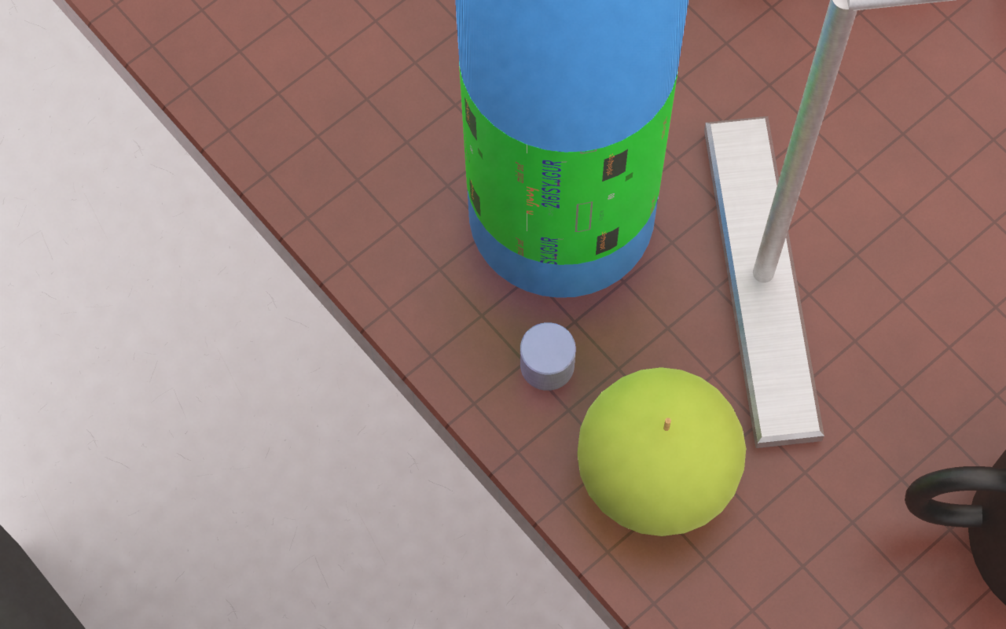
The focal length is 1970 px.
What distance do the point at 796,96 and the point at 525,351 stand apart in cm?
19.3

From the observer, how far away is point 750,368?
35.06 inches

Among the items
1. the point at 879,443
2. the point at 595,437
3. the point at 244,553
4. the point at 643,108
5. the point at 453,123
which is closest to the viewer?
the point at 643,108

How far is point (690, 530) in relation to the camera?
0.845m

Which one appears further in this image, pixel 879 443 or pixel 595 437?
pixel 879 443

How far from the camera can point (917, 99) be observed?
37.46 inches

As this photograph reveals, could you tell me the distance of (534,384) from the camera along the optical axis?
0.896 m

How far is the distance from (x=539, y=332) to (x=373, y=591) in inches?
33.01

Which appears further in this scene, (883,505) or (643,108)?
(883,505)

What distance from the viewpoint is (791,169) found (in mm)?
794

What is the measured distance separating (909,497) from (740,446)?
7.3 cm

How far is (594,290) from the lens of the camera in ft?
3.001

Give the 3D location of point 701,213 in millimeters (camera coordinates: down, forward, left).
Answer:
(-48, 931, -94)

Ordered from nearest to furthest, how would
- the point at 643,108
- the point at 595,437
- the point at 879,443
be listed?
the point at 643,108 < the point at 595,437 < the point at 879,443

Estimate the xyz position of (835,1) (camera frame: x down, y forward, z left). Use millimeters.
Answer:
(-107, 674, -114)

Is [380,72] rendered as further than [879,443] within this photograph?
Yes

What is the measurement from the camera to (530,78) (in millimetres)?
721

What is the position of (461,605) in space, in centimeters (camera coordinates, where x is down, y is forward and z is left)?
(24.7, 167.7, 3.5)

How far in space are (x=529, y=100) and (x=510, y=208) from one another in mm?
108

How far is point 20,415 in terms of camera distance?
68.59 inches

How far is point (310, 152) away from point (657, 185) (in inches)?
7.10

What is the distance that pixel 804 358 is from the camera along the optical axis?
0.892 meters

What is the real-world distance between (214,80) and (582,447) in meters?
0.270
